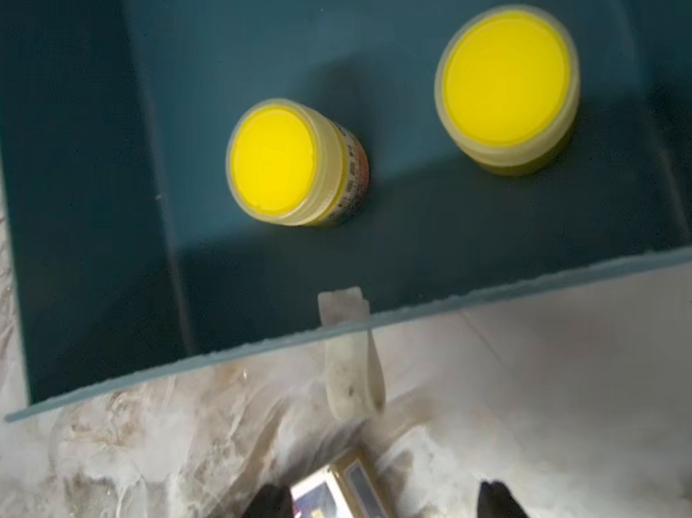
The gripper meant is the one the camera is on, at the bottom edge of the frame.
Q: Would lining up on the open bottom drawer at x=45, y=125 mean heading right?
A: nope
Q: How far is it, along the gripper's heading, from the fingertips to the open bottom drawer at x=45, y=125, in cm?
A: 8.8 cm
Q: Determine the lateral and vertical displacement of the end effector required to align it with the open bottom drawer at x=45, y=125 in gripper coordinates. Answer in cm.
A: left 11.4 cm and up 5.4 cm
